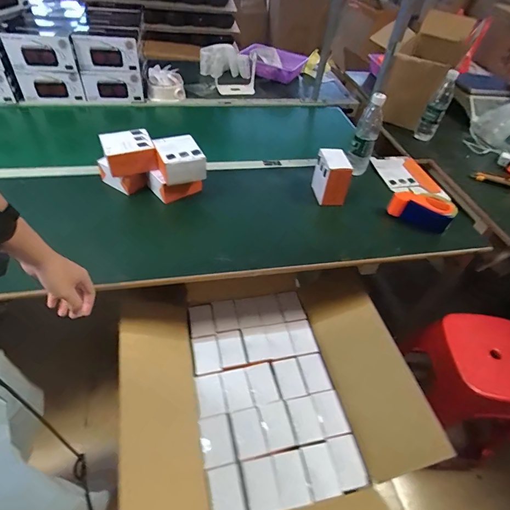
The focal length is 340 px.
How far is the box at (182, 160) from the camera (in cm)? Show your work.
Opposite edges: (158, 165), (205, 156)
True span ~ 11.7 cm
Apparent span = sqrt((205 - 158)**2 + (165 - 156)**2) = 48 px
Distance = focal length * true span / apparent span = 340 * 11.7 / 48 = 82.9 cm
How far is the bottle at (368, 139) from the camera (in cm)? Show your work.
Opposite edges: (381, 93), (352, 174)
True span ~ 25.2 cm
Apparent span = sqrt((381 - 352)**2 + (174 - 93)**2) = 86 px
Distance = focal length * true span / apparent span = 340 * 25.2 / 86 = 99.6 cm
